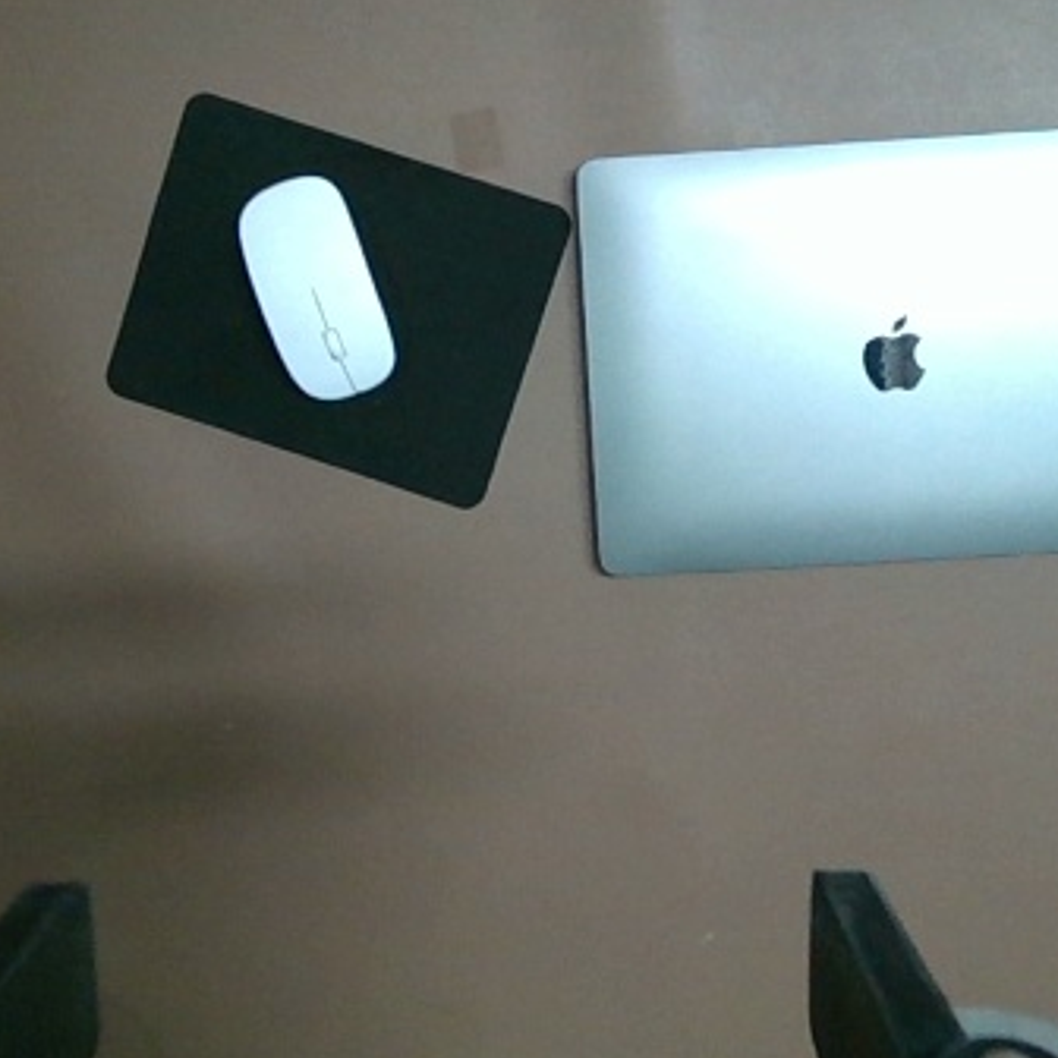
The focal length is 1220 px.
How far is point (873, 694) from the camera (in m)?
0.634
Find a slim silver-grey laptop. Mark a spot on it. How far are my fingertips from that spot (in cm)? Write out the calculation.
Where the fingertips would meet: at (459, 902), depth ≈ 16.4 cm
Slim silver-grey laptop: at (892, 347), depth ≈ 61.1 cm
Ahead = object depth - fingertip depth = 61.1 - 16.4 = 44.7 cm
Right of the fingertips ≈ 18.9 cm
Down from the fingertips ≈ -10.9 cm
Total distance = √(ahead² + right² + down²) = √(44.7² + 18.9² + (-10.9)²) = 49.7 cm
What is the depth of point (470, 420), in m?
0.630
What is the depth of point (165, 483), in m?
0.639
